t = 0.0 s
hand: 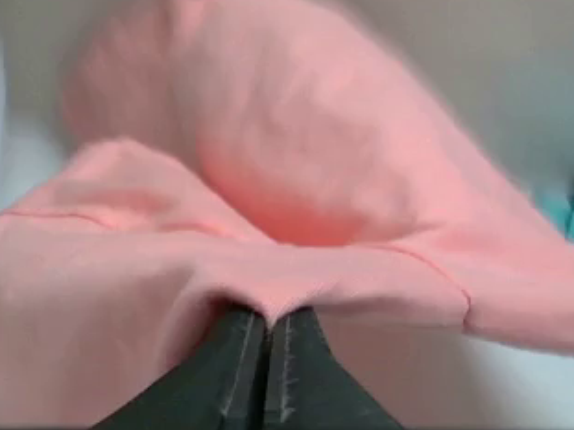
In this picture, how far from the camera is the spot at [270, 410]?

roughly 8.7 cm

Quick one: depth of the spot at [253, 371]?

roughly 10.1 cm

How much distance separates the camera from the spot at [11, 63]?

roughly 66.4 cm

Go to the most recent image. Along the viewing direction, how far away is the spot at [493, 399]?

roughly 69.8 cm

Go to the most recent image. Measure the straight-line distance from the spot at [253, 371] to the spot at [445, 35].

roughly 65.7 cm

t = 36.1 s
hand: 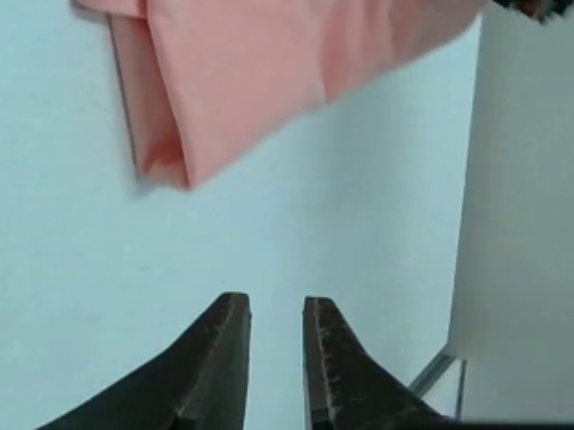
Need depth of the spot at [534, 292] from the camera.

roughly 77.4 cm

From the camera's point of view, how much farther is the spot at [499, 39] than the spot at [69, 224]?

roughly 46.4 cm

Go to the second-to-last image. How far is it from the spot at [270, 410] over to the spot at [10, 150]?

roughly 66.0 cm

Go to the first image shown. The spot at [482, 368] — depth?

roughly 71.6 cm

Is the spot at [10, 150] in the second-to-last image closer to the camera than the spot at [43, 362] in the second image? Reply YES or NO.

NO

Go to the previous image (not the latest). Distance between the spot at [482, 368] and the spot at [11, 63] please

roughly 53.4 cm

